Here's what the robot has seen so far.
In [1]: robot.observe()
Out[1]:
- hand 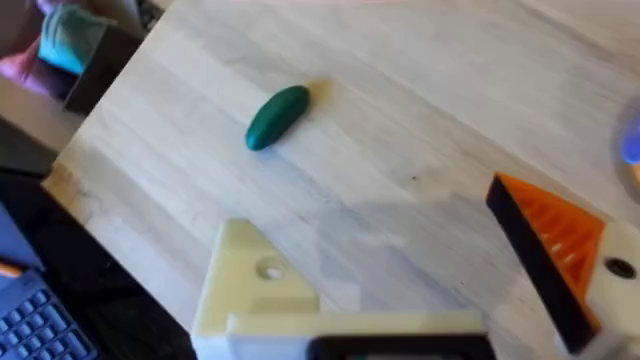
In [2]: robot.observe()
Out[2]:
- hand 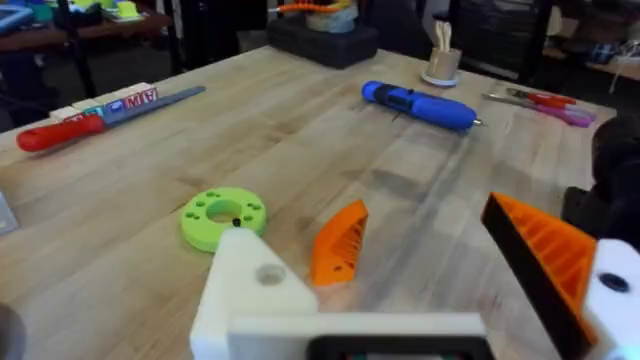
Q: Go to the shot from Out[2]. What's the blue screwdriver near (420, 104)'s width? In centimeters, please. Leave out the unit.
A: 4.4
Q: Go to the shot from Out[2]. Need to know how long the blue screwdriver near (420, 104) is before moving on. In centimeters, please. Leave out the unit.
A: 22.0
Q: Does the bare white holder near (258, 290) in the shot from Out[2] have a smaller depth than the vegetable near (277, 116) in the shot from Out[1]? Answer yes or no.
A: yes
